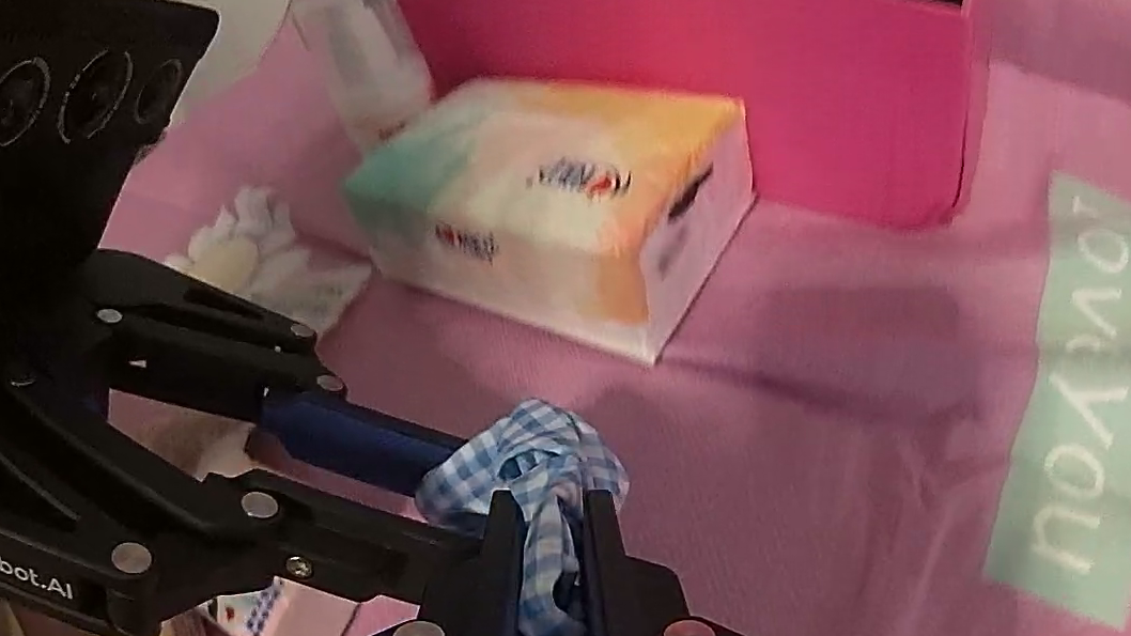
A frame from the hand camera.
Does the pastel tissue box @ (x=551, y=211) span less than 22 centimetres in width? Reply YES or NO. Answer: YES
Moving the white bottle toward the blue checked scrunchie: is that a move to the left or to the right in this view? Answer: Right
Hey, how would you shift the pastel tissue box @ (x=551, y=211) so it ends up where the white bottle @ (x=363, y=50) is? Use the camera's left/right, up/down and forward/back. Answer in cm. Answer: Left: 7.6 centimetres, up: 8.0 centimetres, forward: 5.1 centimetres
In terms of the image's left and right, which way does the white bottle go to reach the open pink box @ (x=711, y=61)? Answer: Right
Is the white bottle farther from the camera than the blue checked scrunchie? Answer farther if so, closer if not. Answer: Farther
